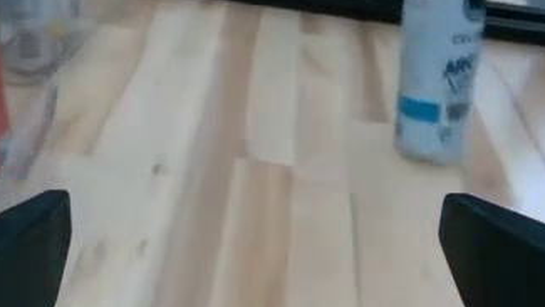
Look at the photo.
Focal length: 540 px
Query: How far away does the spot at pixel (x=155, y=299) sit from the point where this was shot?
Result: 12.7 inches
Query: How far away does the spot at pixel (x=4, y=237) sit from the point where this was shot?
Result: 3.1 inches
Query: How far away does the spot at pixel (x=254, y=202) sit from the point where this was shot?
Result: 15.7 inches
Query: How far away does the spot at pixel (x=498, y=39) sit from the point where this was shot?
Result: 26.9 inches
